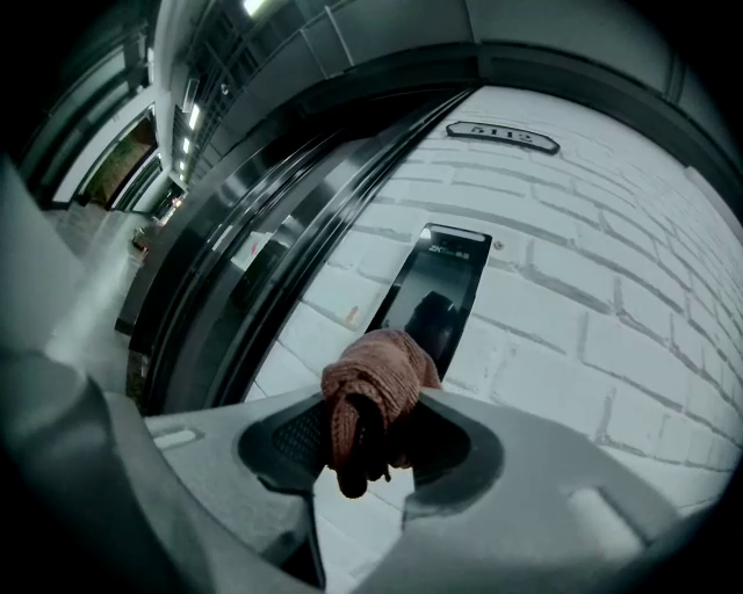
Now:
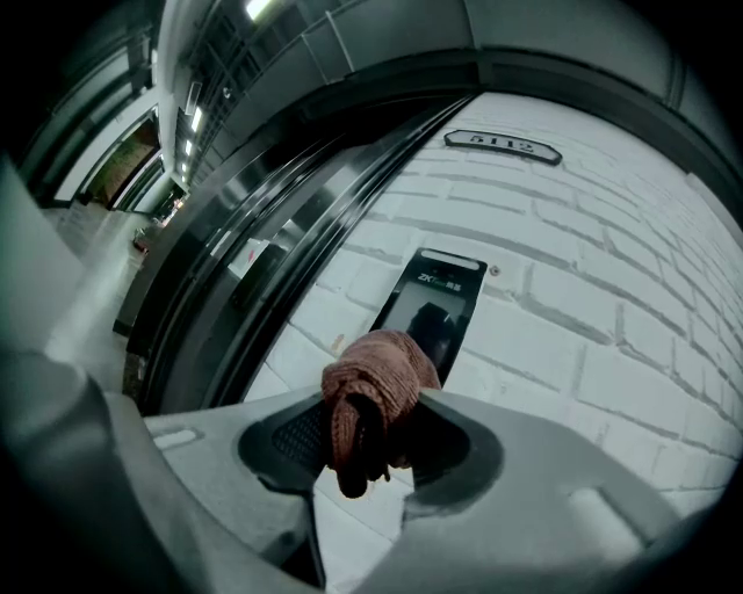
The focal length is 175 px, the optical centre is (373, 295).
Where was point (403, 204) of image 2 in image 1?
[409, 189]
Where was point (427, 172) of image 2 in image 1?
[431, 160]
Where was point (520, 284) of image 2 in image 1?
[523, 257]
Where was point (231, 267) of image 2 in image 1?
[234, 260]
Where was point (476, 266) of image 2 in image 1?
[482, 238]
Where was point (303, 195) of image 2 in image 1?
[303, 190]
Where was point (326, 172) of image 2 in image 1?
[327, 166]
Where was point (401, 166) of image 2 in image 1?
[404, 155]
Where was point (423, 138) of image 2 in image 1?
[425, 129]
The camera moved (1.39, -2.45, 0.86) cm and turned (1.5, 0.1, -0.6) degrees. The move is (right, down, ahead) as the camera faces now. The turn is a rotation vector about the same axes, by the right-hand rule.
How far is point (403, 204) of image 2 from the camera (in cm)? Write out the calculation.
In image 1: (409, 189)
Lens distortion: too large to triangulate
Depth ~ 25.1 cm
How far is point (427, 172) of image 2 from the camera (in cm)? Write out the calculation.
In image 1: (431, 160)
Lens distortion: too large to triangulate
Depth ~ 27.6 cm
